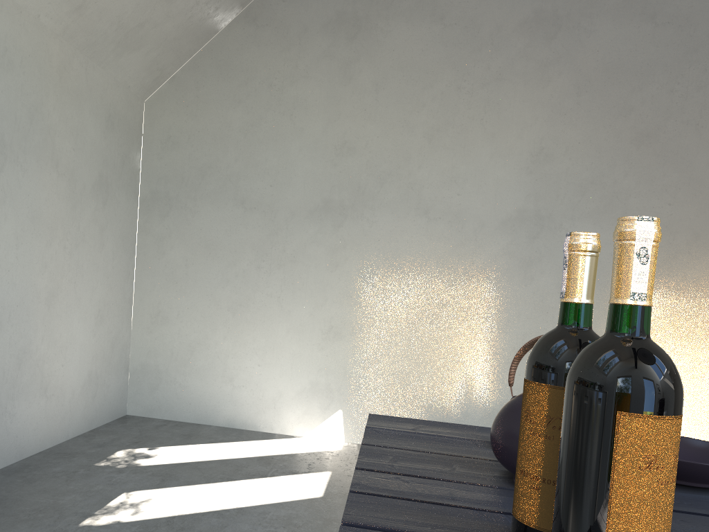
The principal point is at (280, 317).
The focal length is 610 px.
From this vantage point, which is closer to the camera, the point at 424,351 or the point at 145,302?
the point at 424,351

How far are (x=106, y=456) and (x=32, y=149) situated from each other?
5.74 feet

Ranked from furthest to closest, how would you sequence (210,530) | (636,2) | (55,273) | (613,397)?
(636,2) > (55,273) > (210,530) > (613,397)

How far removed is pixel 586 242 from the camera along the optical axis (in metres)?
0.63

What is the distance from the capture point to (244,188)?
4.39 meters

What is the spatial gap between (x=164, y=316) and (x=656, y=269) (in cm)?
336

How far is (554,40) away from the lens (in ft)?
13.0

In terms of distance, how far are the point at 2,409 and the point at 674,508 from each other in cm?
304

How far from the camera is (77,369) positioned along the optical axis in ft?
12.6

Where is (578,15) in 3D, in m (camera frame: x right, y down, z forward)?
(1.95, -1.95, 3.92)

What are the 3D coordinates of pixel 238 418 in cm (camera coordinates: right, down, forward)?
(-31, 74, 445)

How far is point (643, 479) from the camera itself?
1.60 ft

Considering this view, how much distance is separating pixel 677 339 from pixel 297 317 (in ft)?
8.08

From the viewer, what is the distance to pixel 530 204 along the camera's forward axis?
4.01 meters

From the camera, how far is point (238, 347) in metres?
4.43

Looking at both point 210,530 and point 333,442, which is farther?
point 333,442

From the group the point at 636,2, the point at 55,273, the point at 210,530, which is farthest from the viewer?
the point at 636,2

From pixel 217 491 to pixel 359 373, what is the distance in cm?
156

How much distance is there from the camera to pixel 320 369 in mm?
4323

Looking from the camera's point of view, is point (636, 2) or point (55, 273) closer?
point (55, 273)

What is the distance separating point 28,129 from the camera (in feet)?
10.4

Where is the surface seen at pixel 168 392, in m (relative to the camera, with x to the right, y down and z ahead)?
(-0.84, 0.56, 4.55)

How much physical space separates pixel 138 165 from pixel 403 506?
13.6 feet
